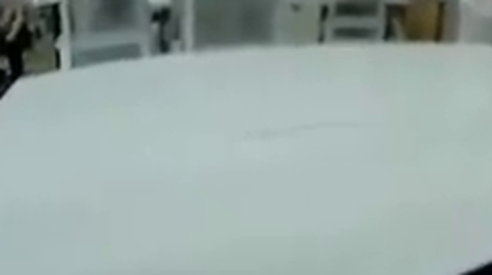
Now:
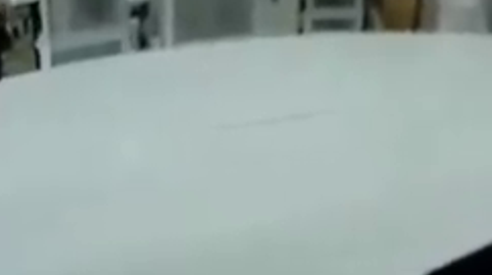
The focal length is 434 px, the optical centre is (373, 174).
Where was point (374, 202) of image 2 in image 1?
[382, 214]
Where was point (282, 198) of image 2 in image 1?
[291, 207]
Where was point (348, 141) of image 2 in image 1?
[360, 152]
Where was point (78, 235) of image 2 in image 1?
[87, 236]
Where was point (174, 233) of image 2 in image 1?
[182, 238]
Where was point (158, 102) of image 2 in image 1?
[174, 108]
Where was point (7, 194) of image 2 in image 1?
[20, 193]
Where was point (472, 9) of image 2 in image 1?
out of view
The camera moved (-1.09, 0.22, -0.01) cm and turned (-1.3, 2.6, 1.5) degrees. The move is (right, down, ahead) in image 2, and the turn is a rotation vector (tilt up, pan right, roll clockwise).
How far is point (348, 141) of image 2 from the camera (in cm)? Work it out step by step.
In image 1: (360, 152)
Lens distortion: small
Without the rotation = (360, 152) rotated by (1.3, -2.6, -1.5) degrees = (340, 143)
Disparity in x = 340 - 348 = -8 px, too small to triangulate
Depth ≈ 58.0 cm
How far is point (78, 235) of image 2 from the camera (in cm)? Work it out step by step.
In image 1: (87, 236)
Lens distortion: too large to triangulate
Depth ≈ 34.4 cm
